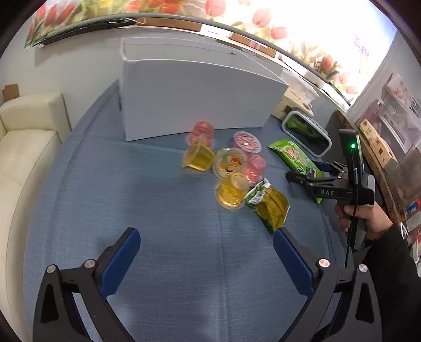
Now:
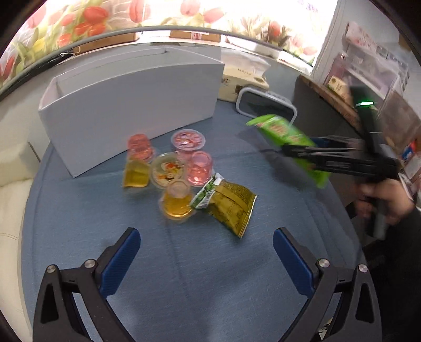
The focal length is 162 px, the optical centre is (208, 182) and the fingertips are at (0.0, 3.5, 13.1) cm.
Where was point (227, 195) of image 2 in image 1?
[274, 198]
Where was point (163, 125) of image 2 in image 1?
[223, 121]
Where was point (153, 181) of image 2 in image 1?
[214, 168]
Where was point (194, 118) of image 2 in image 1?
[249, 124]
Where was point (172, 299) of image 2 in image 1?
[210, 279]
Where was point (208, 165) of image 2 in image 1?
[261, 169]
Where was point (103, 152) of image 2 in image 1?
[164, 128]
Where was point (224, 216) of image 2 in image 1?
[269, 215]
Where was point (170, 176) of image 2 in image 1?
[230, 169]
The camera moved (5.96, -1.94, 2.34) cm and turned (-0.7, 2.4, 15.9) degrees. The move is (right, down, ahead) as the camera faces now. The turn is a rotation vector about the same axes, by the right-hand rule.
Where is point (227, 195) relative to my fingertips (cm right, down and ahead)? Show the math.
In image 1: (274, 198)
Lens distortion: too large to triangulate
Depth by eye: about 18.4 cm
Right of the camera = (x - centre x) * depth / focal length = (227 - 208) * 18.4 / 162 = 2.2 cm
Down from the camera = (y - centre y) * depth / focal length = (195 - 182) * 18.4 / 162 = 1.5 cm
Offset = (right, down, depth) - fingertips = (2.2, 1.5, 18.4) - (0.0, 3.5, 13.1) = (2.2, -2.0, 5.3) cm
Between the fingers? no
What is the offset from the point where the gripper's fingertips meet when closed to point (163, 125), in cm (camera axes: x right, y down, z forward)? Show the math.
In image 1: (223, 121)
Lens distortion: too large to triangulate
Depth by eye: about 24.5 cm
Right of the camera: about -7.3 cm
Down from the camera: about -9.3 cm
Offset = (right, down, depth) - fingertips = (-7.3, -9.3, 24.5) - (0.0, 3.5, 13.1) = (-7.3, -12.8, 11.4) cm
Between the fingers? no
